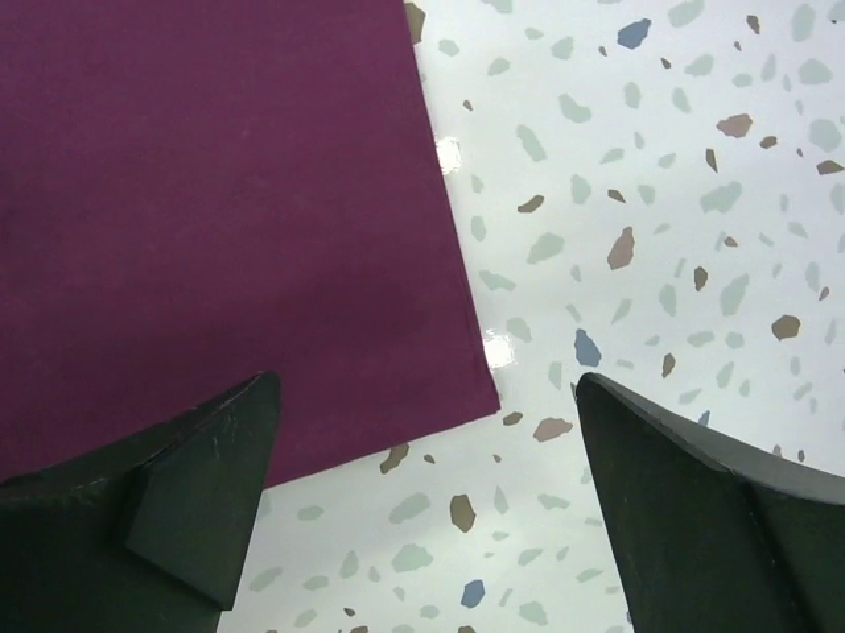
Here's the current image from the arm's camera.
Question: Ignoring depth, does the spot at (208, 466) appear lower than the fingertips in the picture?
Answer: yes

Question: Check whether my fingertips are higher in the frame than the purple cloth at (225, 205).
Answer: no

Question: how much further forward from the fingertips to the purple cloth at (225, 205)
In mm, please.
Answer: 92 millimetres

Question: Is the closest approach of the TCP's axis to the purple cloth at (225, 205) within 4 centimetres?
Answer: no

